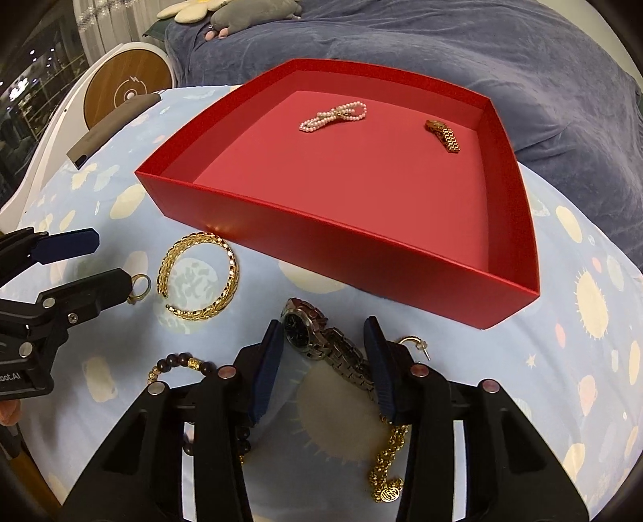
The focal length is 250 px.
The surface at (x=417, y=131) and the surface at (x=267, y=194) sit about 16.3 cm from each other.
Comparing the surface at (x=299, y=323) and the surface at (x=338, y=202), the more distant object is the surface at (x=338, y=202).
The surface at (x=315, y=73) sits 24.0 cm from the camera.
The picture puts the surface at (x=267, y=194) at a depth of 17.2 cm.
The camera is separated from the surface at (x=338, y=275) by 13.0 cm.
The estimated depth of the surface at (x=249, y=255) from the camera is 14.7 cm.
